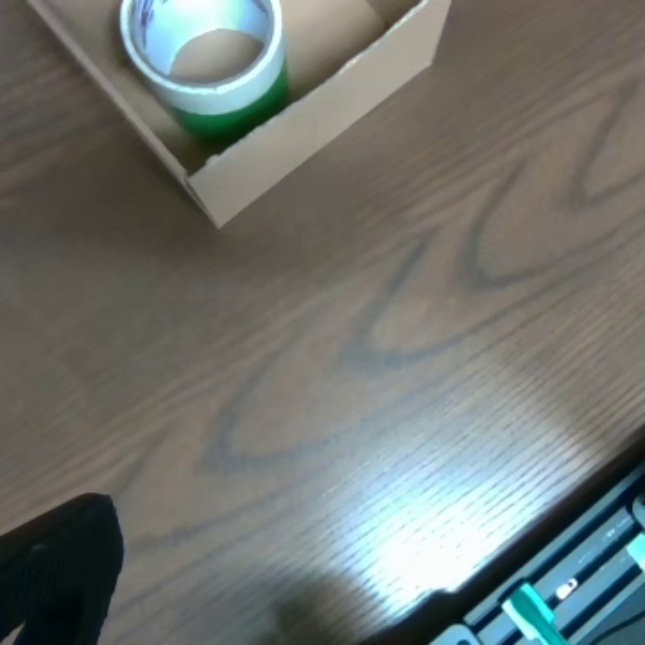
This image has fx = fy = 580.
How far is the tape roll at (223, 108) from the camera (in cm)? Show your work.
Real size ≈ 8.1 cm
Edge pixels: (138, 69), (285, 69)
Size in pixels = 285 - 138 = 147 px
Distance from the camera = focal length · real size / size in pixels = 580 · 8.1 / 147 = 32.0 cm
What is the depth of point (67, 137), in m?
0.387
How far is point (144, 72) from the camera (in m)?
0.316
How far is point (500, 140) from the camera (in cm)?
41.3
